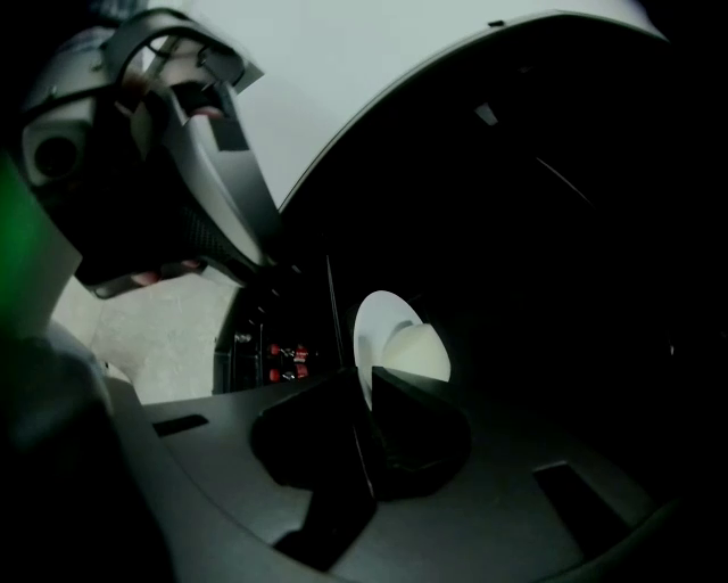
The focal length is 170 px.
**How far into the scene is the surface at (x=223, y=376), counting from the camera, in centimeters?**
41.5 cm

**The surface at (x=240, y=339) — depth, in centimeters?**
36.7 cm

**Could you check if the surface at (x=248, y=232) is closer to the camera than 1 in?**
no

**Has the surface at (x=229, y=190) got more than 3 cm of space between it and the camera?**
yes

